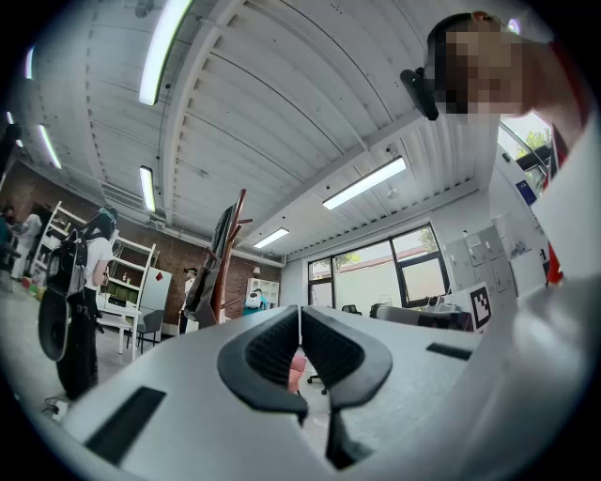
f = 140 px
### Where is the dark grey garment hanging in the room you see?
It is hanging on the wooden coat stand.

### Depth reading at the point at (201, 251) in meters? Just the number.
3.35

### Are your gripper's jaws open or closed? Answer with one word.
Open

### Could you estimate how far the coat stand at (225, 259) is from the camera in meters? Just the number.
0.53

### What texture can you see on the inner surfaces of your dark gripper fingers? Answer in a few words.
Ridged, with raised lines

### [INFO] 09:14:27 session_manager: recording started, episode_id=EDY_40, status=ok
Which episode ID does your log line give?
The log line gives the episode ID EDY_40.

